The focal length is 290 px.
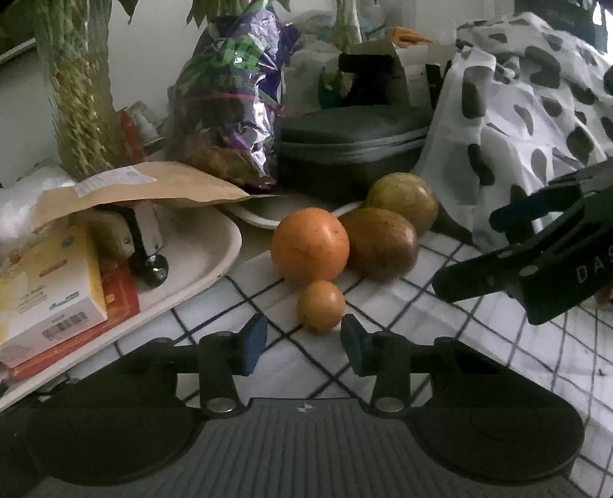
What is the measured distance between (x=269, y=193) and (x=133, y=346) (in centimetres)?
16.9

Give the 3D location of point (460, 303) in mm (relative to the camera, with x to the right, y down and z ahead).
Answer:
(108, 34, 175)

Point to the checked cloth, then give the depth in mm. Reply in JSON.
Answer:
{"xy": [383, 306], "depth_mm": 180}

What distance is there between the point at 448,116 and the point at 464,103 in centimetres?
2.4

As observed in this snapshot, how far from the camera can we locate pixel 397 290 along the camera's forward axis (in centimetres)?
19.0

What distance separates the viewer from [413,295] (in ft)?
0.606

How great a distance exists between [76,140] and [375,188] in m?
0.293

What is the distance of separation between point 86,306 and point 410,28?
1262mm

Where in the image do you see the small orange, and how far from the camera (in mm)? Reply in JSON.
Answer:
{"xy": [321, 306], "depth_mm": 159}

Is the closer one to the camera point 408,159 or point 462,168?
point 462,168

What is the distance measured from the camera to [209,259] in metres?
0.209

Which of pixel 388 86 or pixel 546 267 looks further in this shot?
pixel 388 86

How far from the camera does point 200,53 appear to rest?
0.793ft

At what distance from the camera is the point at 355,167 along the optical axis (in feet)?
0.739

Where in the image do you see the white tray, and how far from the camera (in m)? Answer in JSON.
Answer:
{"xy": [199, 264], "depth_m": 0.207}

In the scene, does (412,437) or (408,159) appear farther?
(408,159)

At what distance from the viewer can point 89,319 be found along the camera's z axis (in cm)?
14.8

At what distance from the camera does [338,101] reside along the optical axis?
0.395 meters

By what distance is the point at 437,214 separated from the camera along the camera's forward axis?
0.243 meters

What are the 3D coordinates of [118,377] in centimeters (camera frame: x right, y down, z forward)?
(-5.2, 3.4, 6.2)
